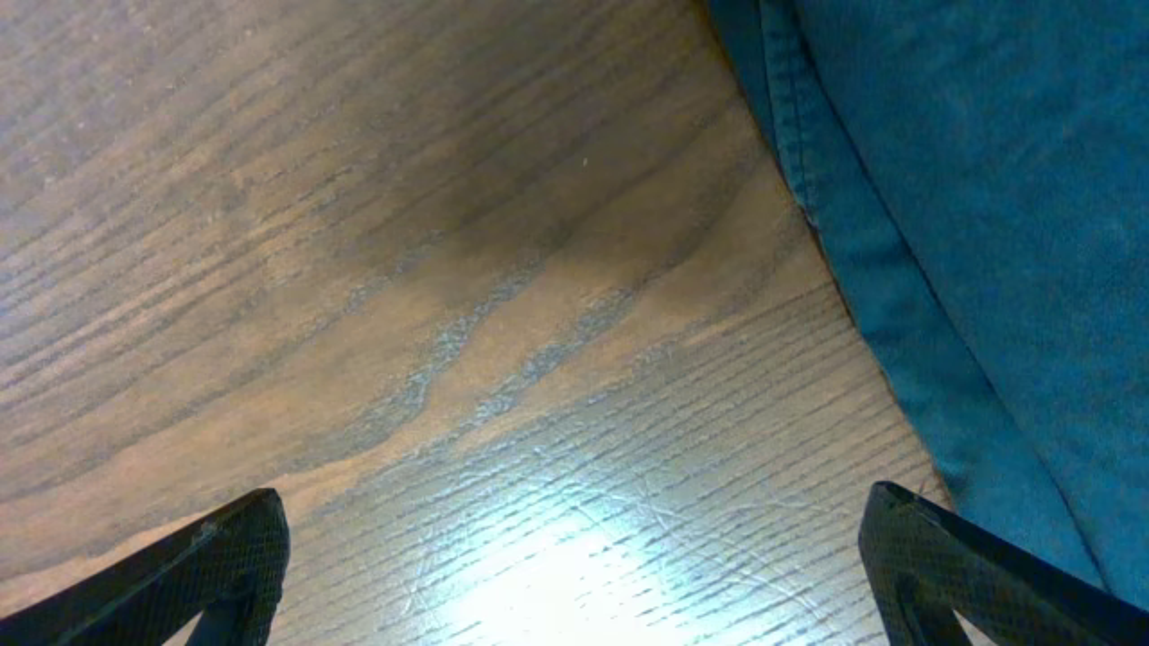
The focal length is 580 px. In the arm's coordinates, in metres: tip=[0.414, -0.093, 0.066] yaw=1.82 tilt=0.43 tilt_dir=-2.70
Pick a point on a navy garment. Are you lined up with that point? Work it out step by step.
Navy garment: at (952, 113)
Going straight down, the gripper lands at: (593, 437)
Gap right in the picture ≈ 0.096 m
Gap up in the picture ≈ 0.090 m
Picture right, in the arm's axes = (cos(yaw), sin(yaw)) = (cos(1.82), sin(1.82)) = (-0.247, 0.969)
Picture up, in the arm's axes = (-sin(yaw), cos(yaw)) = (-0.969, -0.247)
Move = gap right * picture right + gap up * picture up = 0.096 * (-0.247, 0.969) + 0.090 * (-0.969, -0.247) = (-0.111, 0.071) m
New position = tip + move = (0.414, -0.093) + (-0.111, 0.071) = (0.303, -0.022) m
Distance to move = sqrt((-0.111)^2 + 0.071^2) = 0.132 m
Lined up (within 0.02 m)? 0.132 >= 0.02, so no
